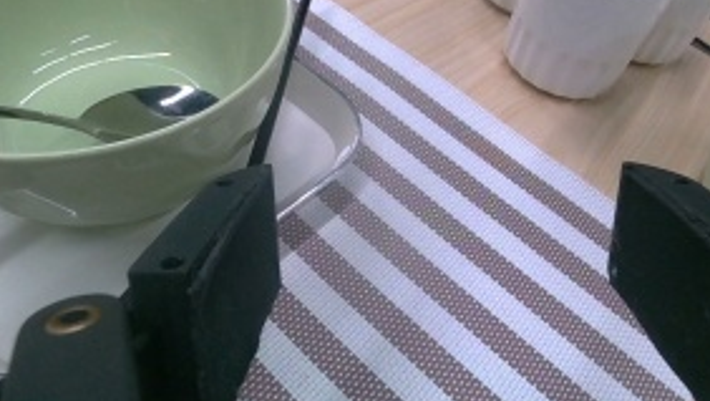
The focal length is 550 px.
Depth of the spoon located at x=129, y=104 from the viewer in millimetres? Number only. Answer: 193
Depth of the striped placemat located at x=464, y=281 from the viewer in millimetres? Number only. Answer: 201
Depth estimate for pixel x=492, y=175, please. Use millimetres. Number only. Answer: 232
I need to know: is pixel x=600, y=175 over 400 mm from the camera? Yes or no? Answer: no
